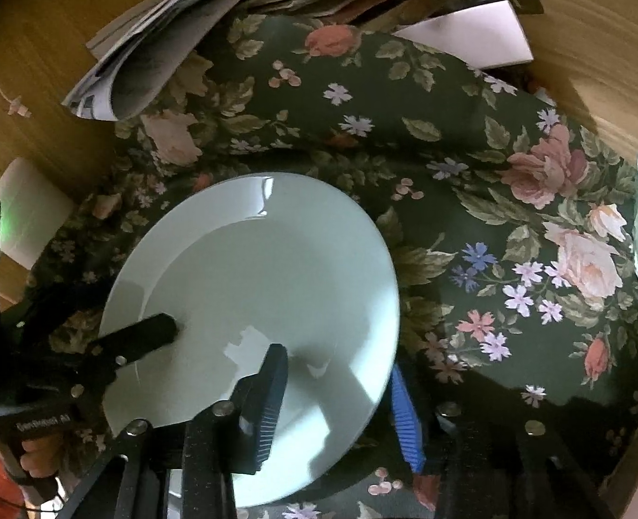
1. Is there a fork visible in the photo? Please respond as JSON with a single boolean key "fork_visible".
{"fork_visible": false}
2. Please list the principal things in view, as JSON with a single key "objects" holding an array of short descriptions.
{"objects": ["white round plate", "dark green floral cloth", "black gripper jaws", "folded printed papers", "white cylindrical object", "wooden surface"]}
3. depth from camera for the dark green floral cloth seen at (x=483, y=205)
Report lengths in inches. Roughly is fine.
5
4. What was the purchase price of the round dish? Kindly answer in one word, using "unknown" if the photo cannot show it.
Unknown
5. Which is further off, the surface at (x=207, y=367) or the surface at (x=509, y=275)?
surface at (x=207, y=367)
